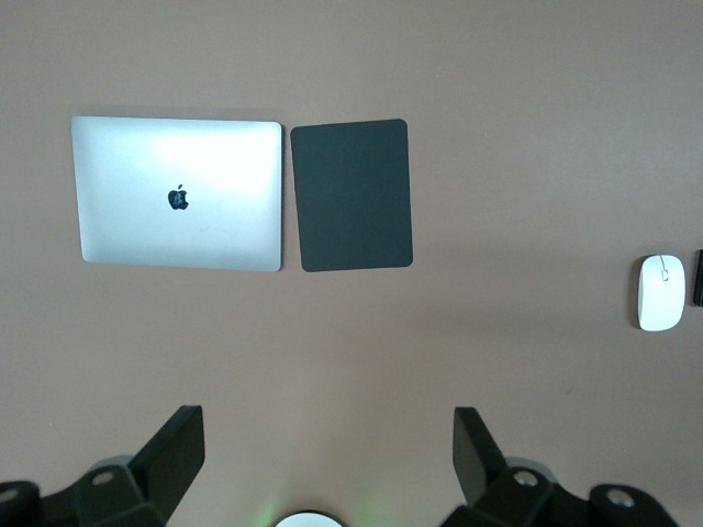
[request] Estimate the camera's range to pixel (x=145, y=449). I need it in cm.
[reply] Roughly 12 cm.
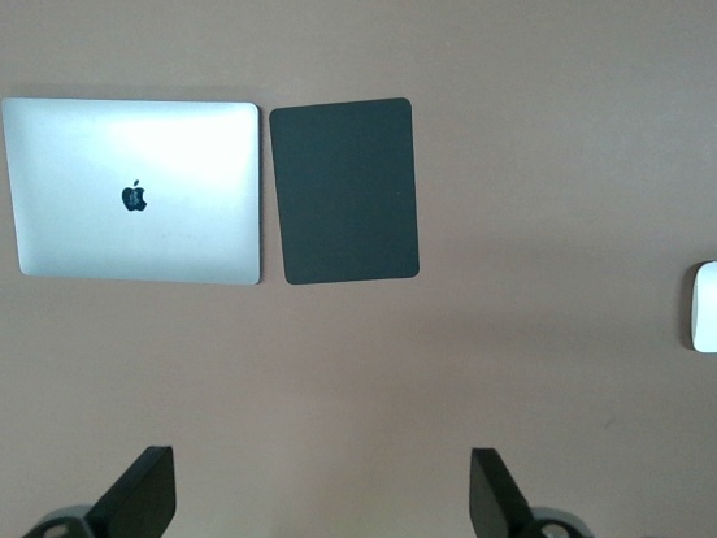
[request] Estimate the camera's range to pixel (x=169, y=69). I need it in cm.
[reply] Roughly 58 cm.
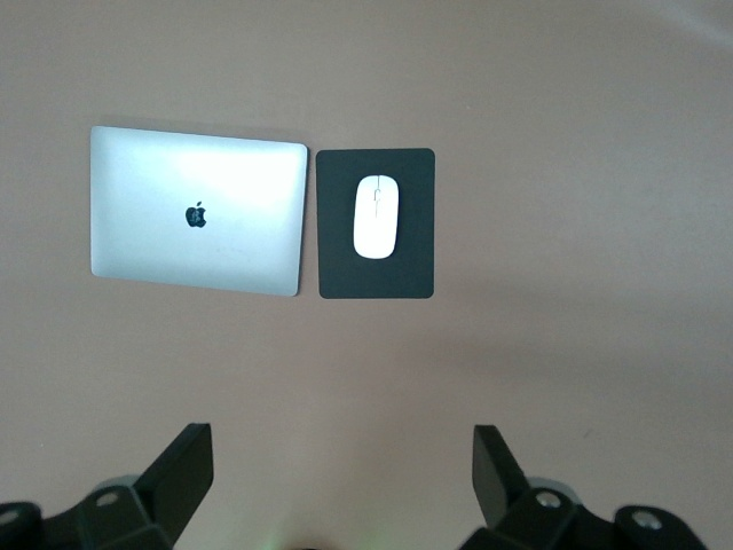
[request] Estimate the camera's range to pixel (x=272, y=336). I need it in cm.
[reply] Roughly 66 cm.
